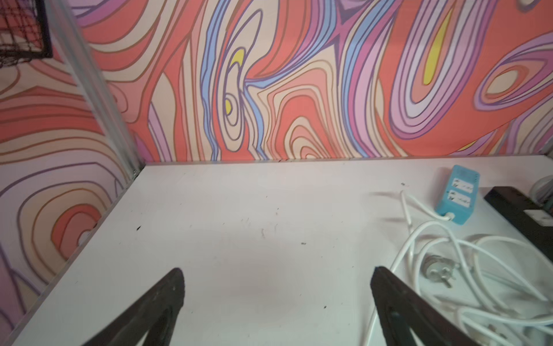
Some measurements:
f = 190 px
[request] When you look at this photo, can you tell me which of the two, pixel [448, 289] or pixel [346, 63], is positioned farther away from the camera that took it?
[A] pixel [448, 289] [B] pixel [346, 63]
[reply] B
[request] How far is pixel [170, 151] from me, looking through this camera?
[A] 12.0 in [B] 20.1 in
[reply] B
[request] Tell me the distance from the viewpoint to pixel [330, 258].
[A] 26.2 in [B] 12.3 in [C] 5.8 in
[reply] B
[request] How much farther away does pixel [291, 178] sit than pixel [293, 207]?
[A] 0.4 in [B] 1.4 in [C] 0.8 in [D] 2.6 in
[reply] D
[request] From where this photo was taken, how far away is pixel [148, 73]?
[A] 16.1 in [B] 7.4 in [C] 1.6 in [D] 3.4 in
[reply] A
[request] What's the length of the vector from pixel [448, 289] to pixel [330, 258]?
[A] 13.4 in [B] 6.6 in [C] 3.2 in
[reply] B
